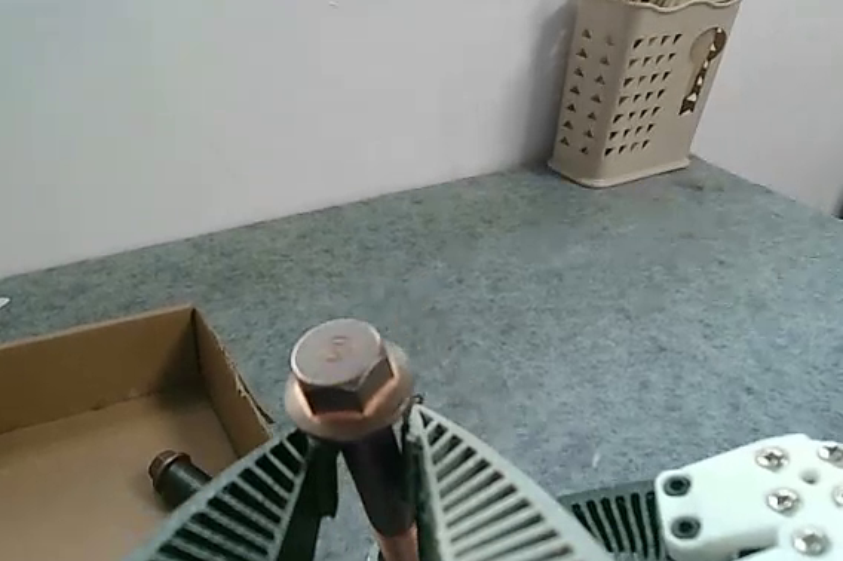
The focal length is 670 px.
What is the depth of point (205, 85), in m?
0.458
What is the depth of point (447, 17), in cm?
54.1
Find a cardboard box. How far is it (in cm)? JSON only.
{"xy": [27, 441], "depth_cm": 32.2}
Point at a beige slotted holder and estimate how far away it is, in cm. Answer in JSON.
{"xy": [643, 63], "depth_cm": 60.3}
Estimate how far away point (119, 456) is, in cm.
32.0
